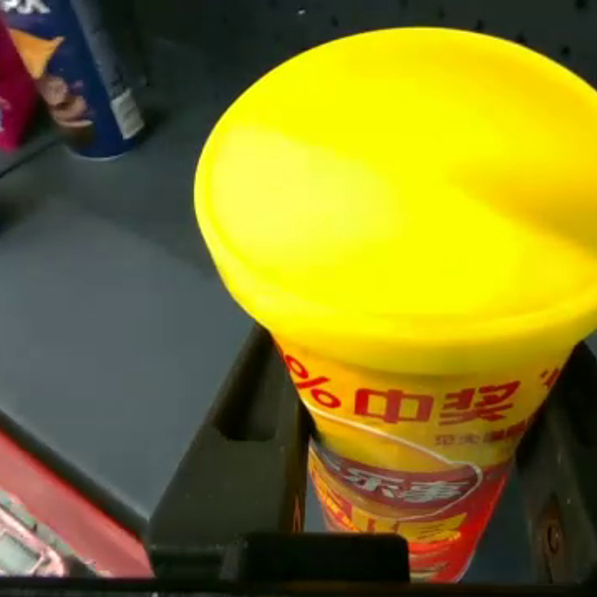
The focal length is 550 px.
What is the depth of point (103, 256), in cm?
36.7
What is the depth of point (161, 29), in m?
0.446
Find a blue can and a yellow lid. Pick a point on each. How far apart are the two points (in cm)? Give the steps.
Blue can: at (57, 30), depth ~ 34.2 cm
Yellow lid: at (425, 184), depth ~ 7.2 cm
Offset across the image ~ 25.8 cm
Depth offset = 34.2 - 7.2 = 27.0 cm
Straight-line distance = sqrt(offset across the image**2 + depth offset**2) = sqrt(25.8**2 + 27.0**2) = 37.3 cm
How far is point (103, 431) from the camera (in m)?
0.290
